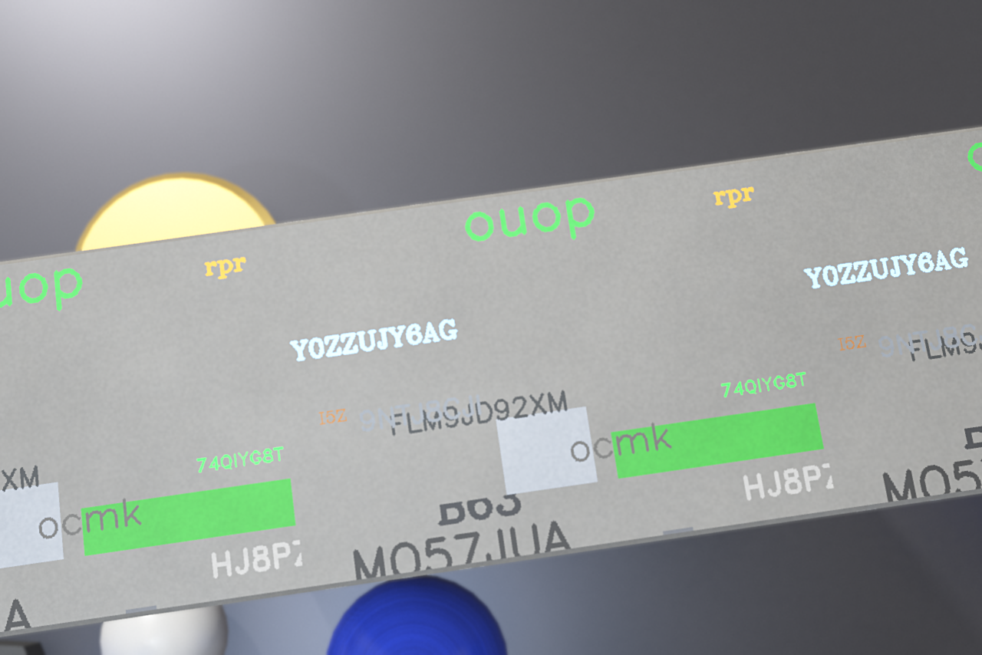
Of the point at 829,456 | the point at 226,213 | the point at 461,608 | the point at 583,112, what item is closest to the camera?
the point at 829,456

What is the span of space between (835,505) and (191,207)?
32.1 cm

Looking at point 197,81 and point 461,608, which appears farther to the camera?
point 197,81

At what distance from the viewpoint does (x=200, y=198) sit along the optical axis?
1.431 feet

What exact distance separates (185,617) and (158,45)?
0.794 feet

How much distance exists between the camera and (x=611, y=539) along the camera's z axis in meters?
0.17

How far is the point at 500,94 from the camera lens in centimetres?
48.1

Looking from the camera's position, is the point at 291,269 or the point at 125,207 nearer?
the point at 291,269

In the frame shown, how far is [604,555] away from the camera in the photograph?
0.45 metres

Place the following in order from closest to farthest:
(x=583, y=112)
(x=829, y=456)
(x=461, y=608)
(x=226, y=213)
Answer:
1. (x=829, y=456)
2. (x=461, y=608)
3. (x=226, y=213)
4. (x=583, y=112)

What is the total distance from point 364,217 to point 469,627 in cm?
24.2

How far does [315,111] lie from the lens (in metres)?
0.48

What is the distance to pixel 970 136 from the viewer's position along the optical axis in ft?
0.60

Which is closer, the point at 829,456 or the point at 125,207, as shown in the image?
the point at 829,456

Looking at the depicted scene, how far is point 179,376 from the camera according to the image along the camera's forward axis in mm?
176

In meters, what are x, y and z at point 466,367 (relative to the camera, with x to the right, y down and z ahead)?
(-0.004, 0.006, 0.176)

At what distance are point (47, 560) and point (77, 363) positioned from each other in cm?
3.0

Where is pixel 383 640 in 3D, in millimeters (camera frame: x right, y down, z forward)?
(-37, 106, 381)

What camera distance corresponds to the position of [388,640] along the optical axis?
0.38 metres

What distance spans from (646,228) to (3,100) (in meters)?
0.39

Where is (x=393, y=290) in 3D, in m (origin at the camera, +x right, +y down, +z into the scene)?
(-0.016, -0.006, 0.178)

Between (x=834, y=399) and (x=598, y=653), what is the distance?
0.29m

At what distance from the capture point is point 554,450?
0.571 ft
